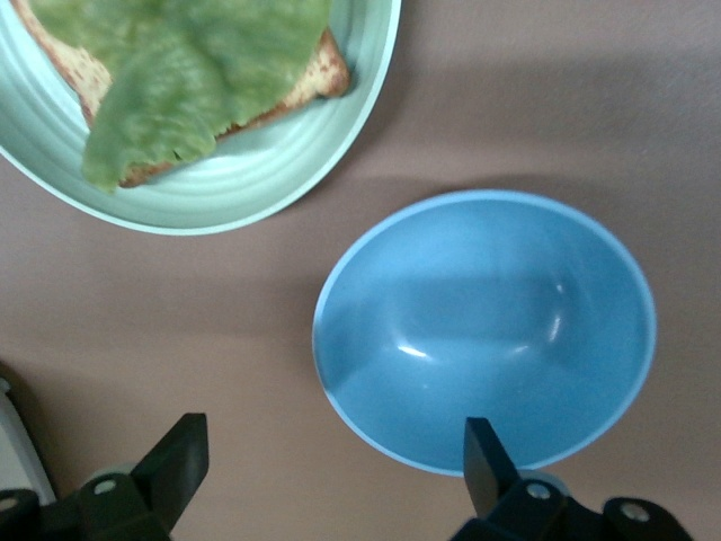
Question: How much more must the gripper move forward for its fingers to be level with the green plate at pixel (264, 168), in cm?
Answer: 5.0

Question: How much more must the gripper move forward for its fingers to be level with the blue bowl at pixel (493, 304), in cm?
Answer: 6.0

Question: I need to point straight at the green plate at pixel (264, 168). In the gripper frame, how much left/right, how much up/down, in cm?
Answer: 3.7 left, 10.8 up

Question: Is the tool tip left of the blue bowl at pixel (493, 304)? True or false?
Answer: true

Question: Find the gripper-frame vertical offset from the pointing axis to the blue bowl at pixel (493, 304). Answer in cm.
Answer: 4.2 up

